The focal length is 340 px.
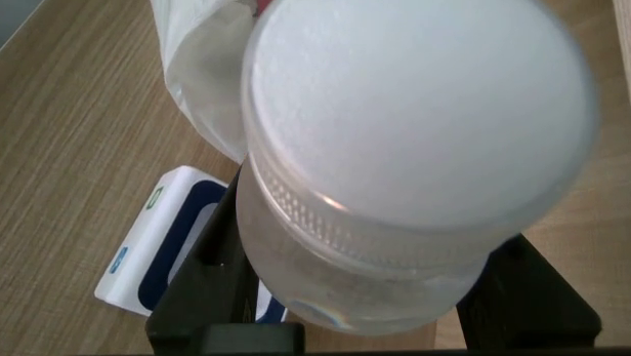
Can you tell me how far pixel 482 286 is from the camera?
8.0 cm

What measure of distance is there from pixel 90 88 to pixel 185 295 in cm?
24.3

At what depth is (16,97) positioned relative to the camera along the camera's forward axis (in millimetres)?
223

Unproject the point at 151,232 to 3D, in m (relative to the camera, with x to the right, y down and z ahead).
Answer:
(-0.099, 0.033, 0.203)

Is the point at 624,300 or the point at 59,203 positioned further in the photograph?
the point at 624,300

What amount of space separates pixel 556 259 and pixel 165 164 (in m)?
0.368

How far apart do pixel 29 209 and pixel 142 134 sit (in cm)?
8.7

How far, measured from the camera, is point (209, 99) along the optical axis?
9.51 inches

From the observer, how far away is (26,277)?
0.206 m

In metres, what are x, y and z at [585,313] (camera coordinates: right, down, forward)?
(0.053, 0.026, 0.065)

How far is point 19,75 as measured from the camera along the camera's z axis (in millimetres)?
227

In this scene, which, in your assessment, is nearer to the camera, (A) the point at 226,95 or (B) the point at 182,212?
(B) the point at 182,212

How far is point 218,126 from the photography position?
248 mm

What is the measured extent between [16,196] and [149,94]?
4.43 inches

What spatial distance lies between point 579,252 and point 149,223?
36.7 centimetres

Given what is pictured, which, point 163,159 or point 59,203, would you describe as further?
point 163,159

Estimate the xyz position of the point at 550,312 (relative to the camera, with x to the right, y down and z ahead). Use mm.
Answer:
(46, 27, 66)

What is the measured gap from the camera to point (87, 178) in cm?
23.5

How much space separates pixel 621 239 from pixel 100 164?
0.430m

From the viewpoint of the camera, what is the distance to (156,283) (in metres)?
0.193

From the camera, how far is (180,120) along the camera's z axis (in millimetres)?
281
